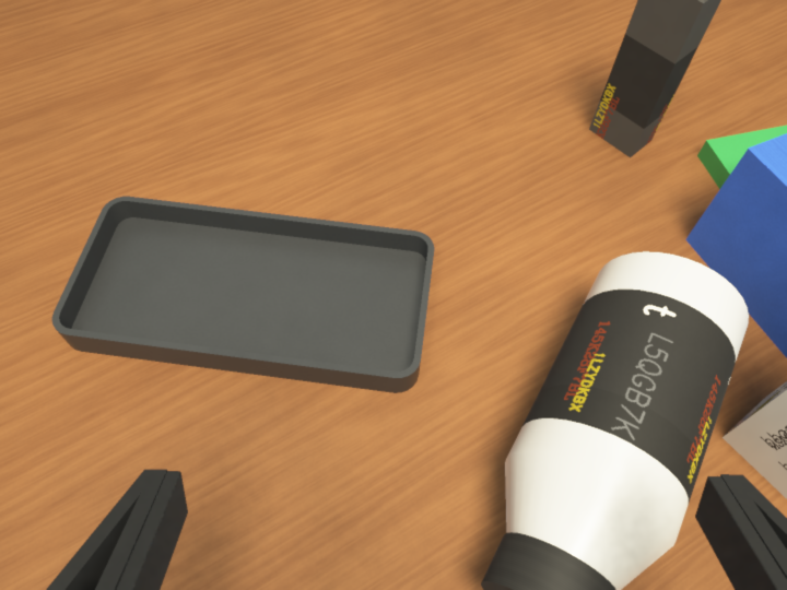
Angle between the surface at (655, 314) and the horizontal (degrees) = 13°
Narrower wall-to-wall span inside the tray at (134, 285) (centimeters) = 5.3 centimeters
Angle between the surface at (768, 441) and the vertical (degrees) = 0°
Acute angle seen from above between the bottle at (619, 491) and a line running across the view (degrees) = 60°
